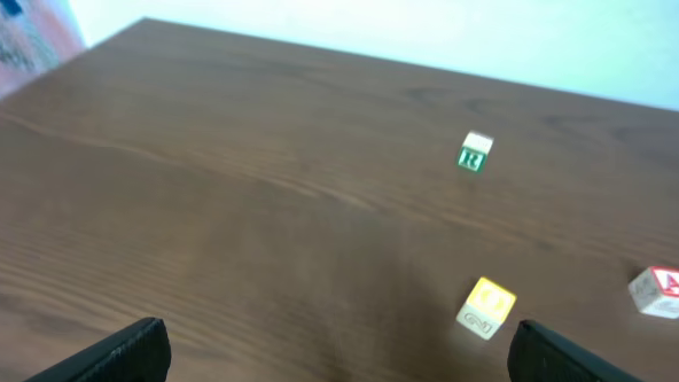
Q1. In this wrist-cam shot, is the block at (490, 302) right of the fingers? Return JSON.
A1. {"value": true}

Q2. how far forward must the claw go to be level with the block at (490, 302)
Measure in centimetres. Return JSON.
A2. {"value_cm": 15.6}

